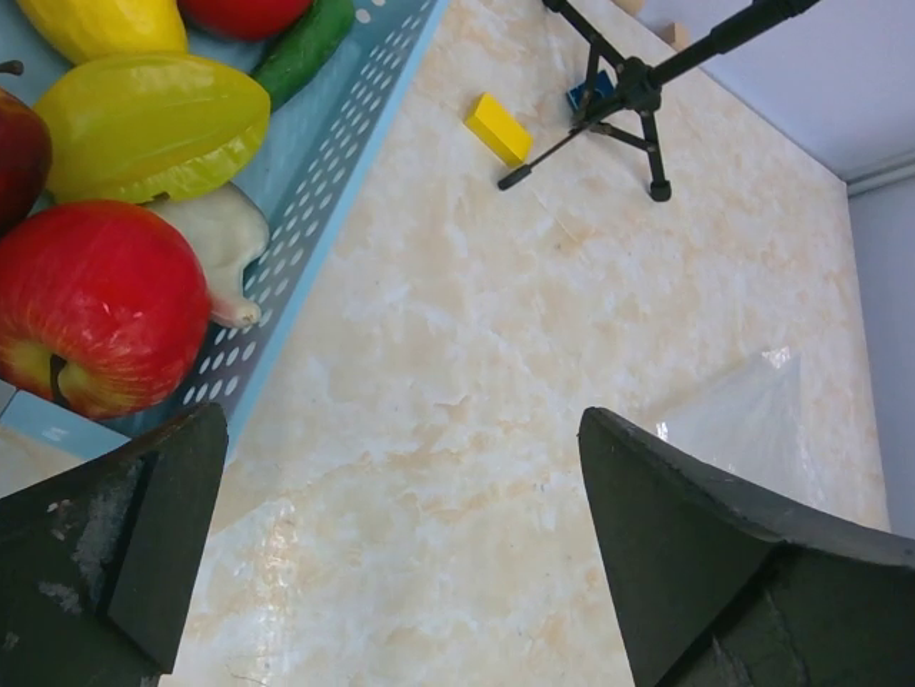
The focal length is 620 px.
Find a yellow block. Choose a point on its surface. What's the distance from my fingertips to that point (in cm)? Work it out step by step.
Where the fingertips would meet: pixel (397, 424), depth ≈ 14.9 cm
Yellow block: pixel (491, 122), depth ≈ 41.8 cm
Forward = object depth - fingertip depth = 41.8 - 14.9 = 26.9 cm
Right of the fingertips ≈ 6.3 cm
Down from the fingertips ≈ -16.9 cm
Total distance = √(forward² + right² + down²) = √(26.9² + 6.3² + (-16.9)²) = 32.4 cm
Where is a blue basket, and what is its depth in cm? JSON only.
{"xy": [305, 203], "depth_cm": 28.6}
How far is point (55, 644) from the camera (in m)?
0.079
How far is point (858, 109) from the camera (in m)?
0.712
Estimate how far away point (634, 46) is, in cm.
56.7
